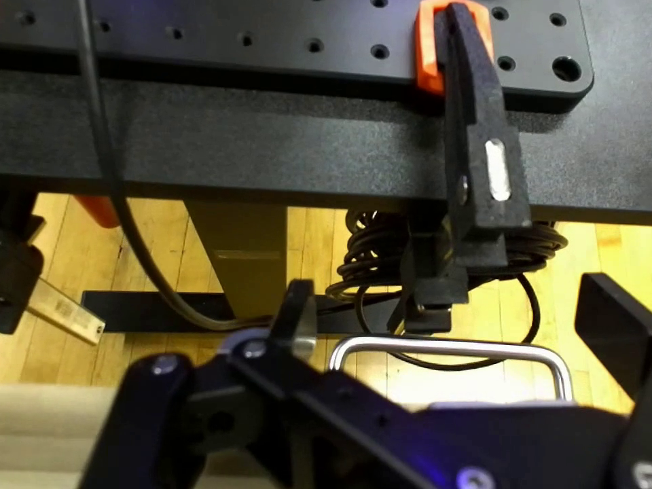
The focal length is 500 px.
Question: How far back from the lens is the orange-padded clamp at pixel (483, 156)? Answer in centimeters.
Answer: Estimated at 14 cm.

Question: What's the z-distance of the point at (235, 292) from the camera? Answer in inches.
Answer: 25 in or so.

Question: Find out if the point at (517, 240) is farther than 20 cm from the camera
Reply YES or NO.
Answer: YES

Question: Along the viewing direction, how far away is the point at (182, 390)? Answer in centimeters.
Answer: Around 10 cm.

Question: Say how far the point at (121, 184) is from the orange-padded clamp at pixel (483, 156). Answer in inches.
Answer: That's roughly 5 in.

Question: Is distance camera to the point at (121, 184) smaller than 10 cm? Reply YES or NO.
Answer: NO

